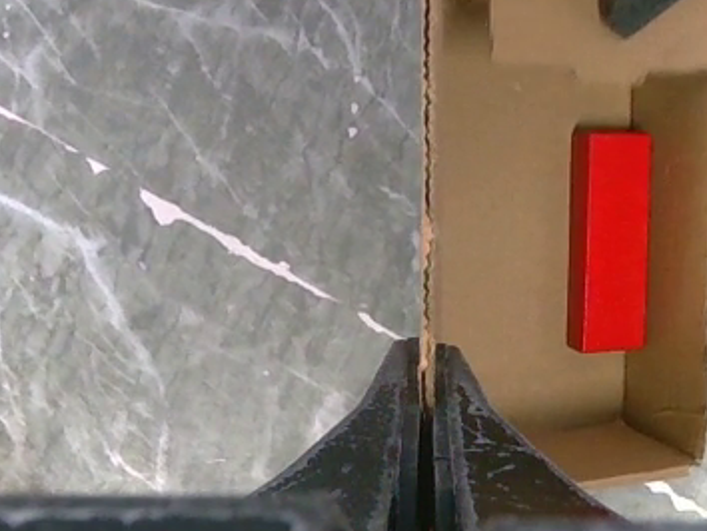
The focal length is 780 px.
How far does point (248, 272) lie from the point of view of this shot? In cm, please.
Somewhere near 35.4 cm.

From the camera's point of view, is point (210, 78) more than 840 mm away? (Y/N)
N

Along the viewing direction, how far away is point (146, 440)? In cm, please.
That's 35.7 cm.

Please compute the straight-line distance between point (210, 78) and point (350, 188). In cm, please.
I get 8.2 cm.

